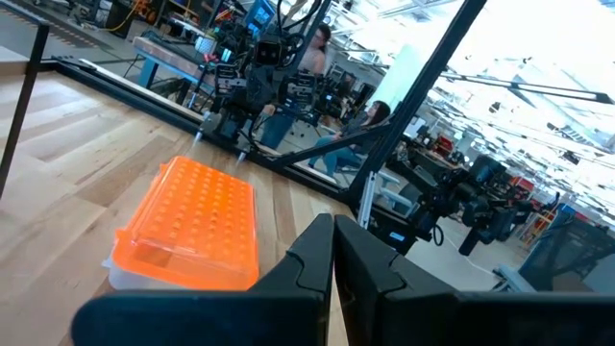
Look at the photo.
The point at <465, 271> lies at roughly 3.41 m from the camera.
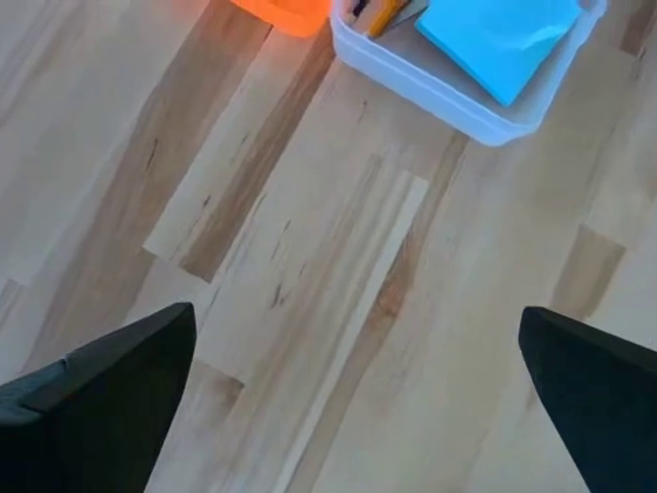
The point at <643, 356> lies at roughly 0.08 m from the camera.
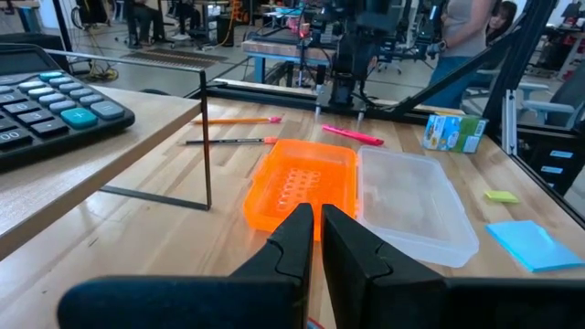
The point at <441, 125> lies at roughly 0.59 m from the camera.
